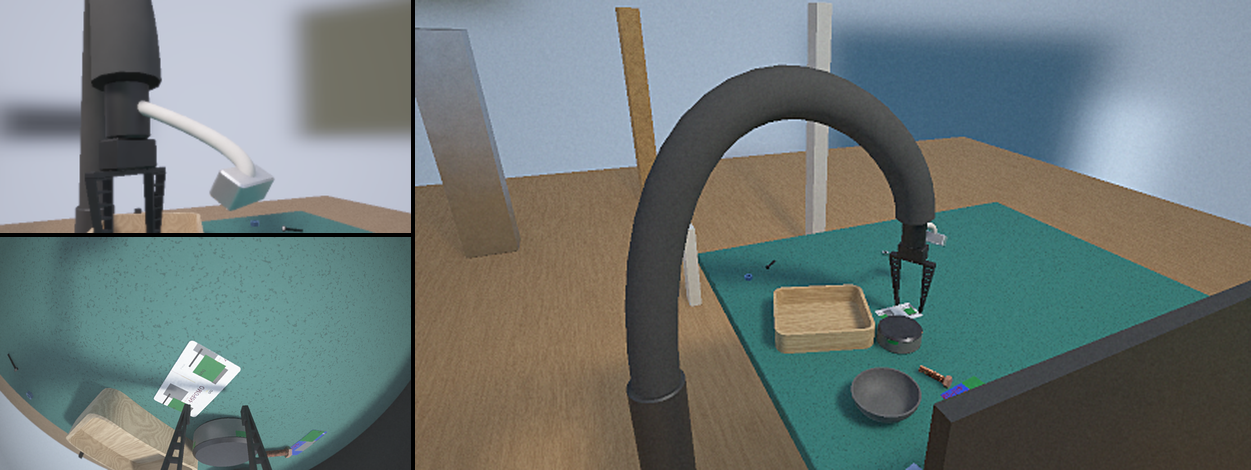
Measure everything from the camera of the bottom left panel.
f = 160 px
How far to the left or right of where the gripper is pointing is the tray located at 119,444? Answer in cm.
Left: 16.5 centimeters

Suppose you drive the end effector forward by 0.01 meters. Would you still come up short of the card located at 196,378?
Yep

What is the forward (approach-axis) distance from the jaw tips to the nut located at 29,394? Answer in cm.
0.8 centimeters

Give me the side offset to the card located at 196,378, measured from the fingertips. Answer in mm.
Left: 19 millimeters

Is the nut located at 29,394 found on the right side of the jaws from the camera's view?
Nope

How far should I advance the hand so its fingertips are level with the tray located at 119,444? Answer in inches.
0.3 inches

